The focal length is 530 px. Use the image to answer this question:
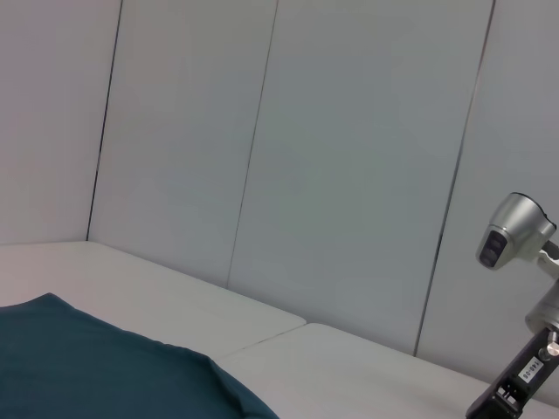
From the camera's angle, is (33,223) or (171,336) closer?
(171,336)

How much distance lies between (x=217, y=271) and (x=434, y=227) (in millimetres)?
442

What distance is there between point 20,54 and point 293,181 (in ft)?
1.841

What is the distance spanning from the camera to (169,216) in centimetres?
113.1

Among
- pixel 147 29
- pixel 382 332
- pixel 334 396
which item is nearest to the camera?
pixel 334 396

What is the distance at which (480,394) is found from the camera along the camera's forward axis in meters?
0.753

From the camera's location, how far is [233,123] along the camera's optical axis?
1.051 m

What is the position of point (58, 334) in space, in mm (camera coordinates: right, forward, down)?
(-269, 674, 154)

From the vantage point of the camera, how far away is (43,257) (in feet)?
3.380

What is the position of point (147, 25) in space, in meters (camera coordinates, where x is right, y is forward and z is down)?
(-0.271, 1.152, -0.402)

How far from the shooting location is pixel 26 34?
1.002 m

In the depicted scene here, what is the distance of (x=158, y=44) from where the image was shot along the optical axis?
113.9 centimetres

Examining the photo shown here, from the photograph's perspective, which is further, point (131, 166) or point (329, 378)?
point (131, 166)

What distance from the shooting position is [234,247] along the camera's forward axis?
1.052 metres

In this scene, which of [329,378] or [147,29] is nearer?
[329,378]

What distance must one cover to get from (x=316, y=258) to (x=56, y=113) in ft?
1.997

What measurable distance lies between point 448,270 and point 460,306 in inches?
2.32

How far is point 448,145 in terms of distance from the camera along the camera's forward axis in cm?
84.3

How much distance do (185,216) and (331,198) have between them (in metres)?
0.333

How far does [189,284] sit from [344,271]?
307mm

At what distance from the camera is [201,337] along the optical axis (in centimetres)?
76.7

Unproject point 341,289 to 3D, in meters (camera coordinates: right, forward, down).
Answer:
(0.120, 0.936, 0.135)

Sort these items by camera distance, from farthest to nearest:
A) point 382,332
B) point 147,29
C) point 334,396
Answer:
1. point 147,29
2. point 382,332
3. point 334,396
